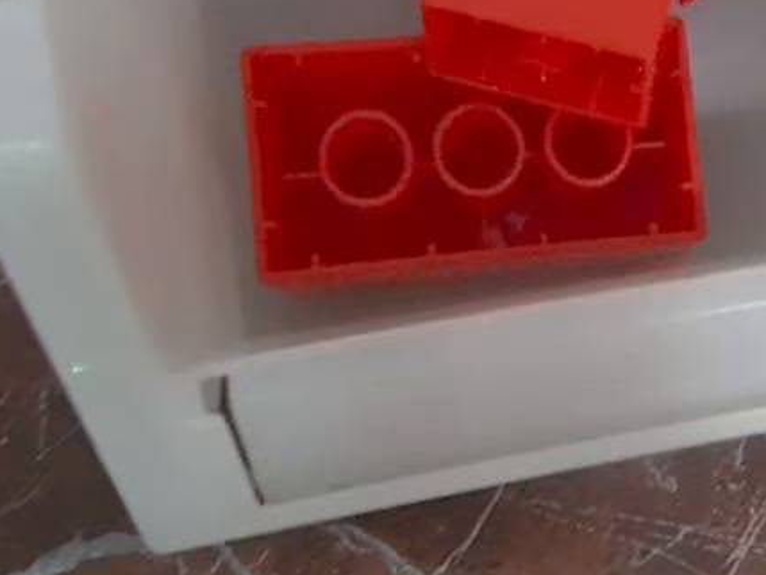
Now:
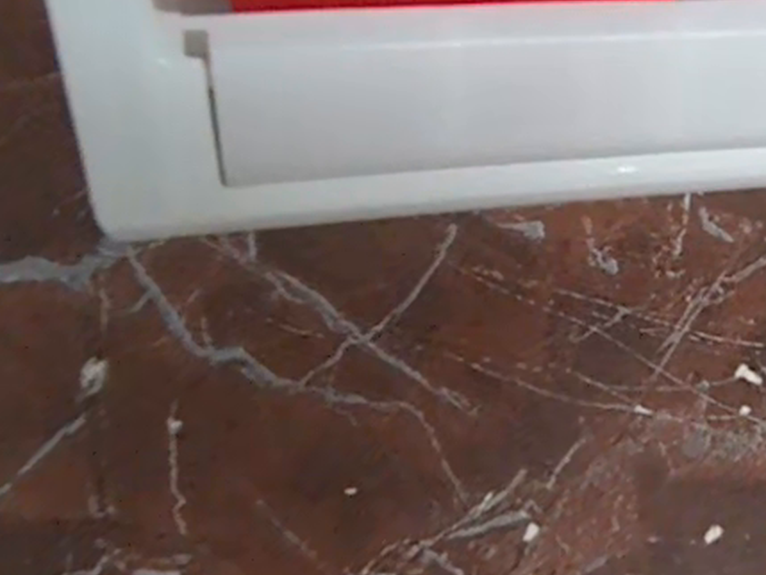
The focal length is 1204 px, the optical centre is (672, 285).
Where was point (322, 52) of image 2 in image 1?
[340, 379]
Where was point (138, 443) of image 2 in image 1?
out of view
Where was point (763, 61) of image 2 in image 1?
out of view
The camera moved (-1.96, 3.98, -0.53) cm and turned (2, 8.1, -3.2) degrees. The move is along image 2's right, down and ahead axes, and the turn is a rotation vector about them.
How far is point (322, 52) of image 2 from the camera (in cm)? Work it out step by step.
Match in image 1: (340, 379)
Lens distortion: small, but non-square pixels can throw off triangulation
Depth ≈ 14.7 cm
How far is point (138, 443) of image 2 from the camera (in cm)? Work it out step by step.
Match in image 1: out of view, so can't triangulate
Depth ≈ 17.5 cm
